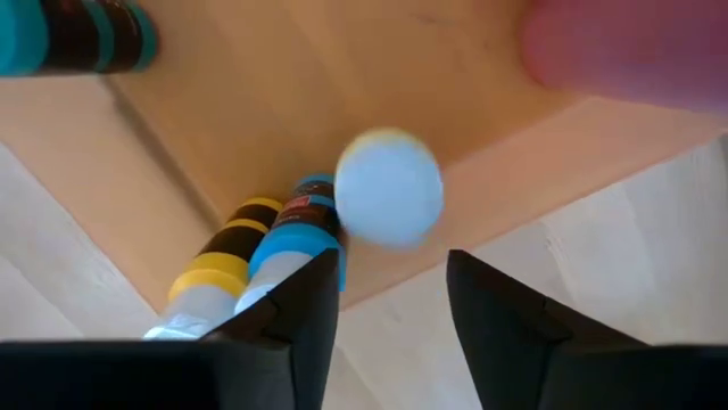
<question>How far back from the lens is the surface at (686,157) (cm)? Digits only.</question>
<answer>18.7</answer>
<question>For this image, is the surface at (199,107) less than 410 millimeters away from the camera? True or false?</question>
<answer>true</answer>
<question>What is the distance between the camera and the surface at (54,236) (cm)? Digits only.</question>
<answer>21.4</answer>
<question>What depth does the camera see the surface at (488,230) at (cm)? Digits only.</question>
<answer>20.5</answer>
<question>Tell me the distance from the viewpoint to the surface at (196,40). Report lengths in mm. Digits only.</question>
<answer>174</answer>
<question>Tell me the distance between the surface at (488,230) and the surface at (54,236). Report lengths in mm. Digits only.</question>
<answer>250</answer>
